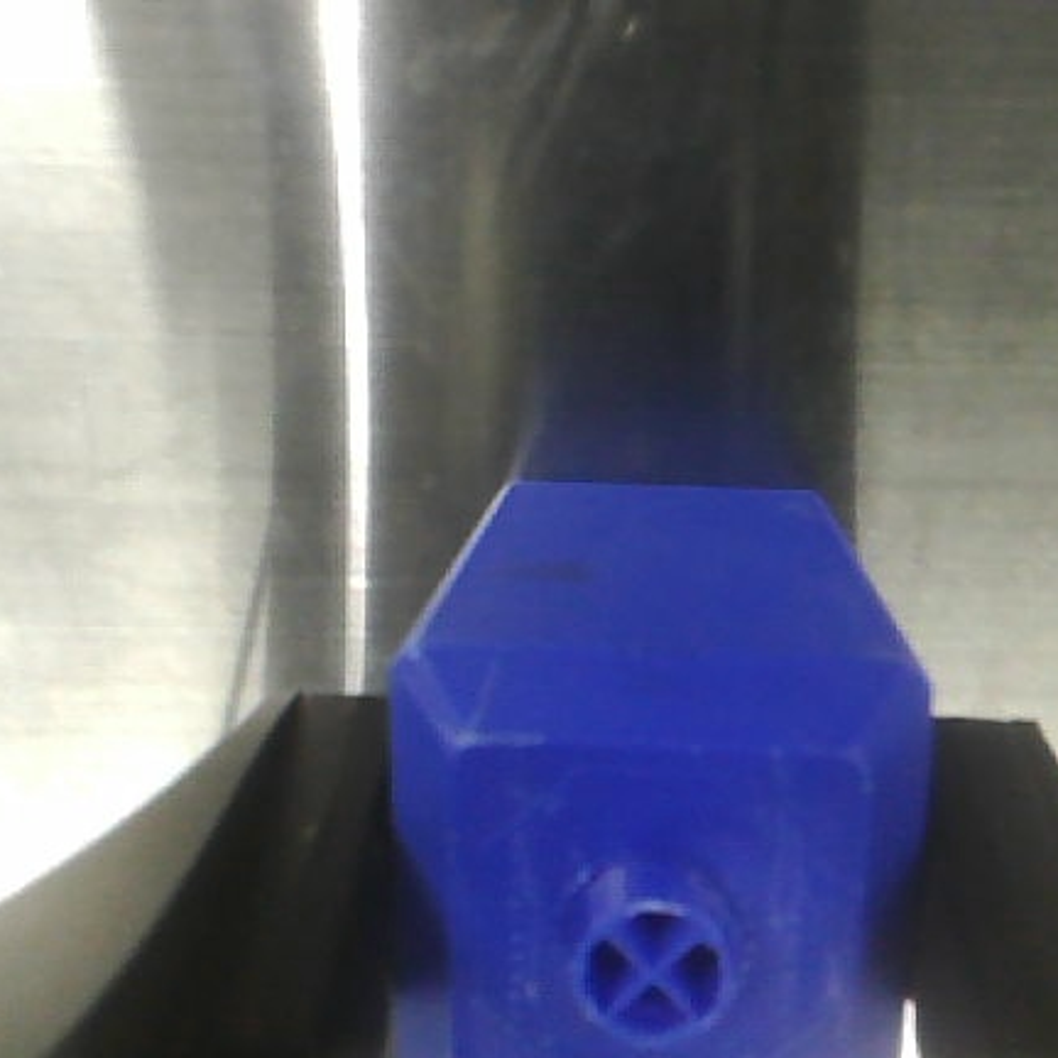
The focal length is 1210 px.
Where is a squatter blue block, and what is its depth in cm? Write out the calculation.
Position in the image: (664, 728)
Opposite edges: (396, 795), (924, 813)
Apparent span = √((924 − 396)² + (813 − 795)²) = 528 px
Real span ≈ 4.2 cm
Distance = focal length × real span / apparent span = 1210 × 4.2 / 528 = 9.6 cm
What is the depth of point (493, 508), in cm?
16.0
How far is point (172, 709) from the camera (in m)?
0.167
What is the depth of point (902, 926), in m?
0.097
